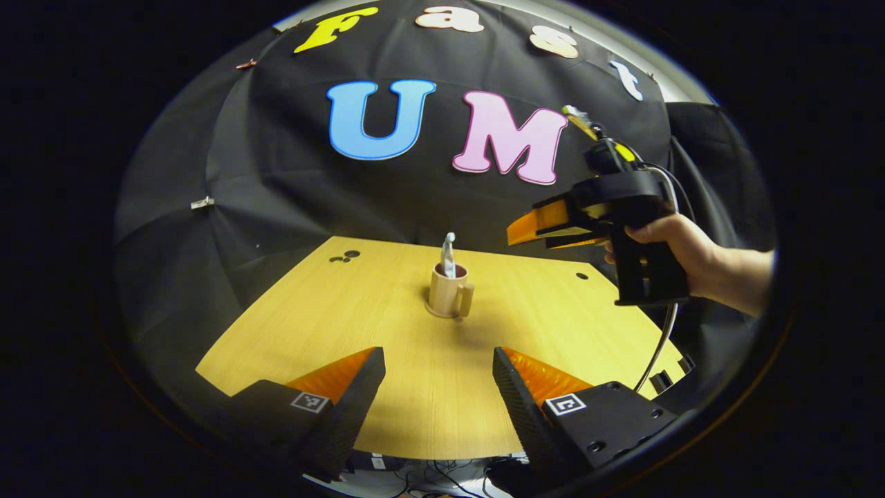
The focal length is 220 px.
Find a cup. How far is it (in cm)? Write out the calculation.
Location: (450, 299)
Edge pixels: (430, 286), (472, 295)
Size in the image = √((472 − 430)² + (295 − 286)²) = 43 px
Physical size ≈ 9.2 cm
Depth = focal length × physical size ÷ size in the image = 220 × 9.2 ÷ 43 = 47.1 cm
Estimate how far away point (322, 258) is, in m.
0.638
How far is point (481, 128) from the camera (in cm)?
56.4
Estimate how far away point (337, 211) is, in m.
0.720
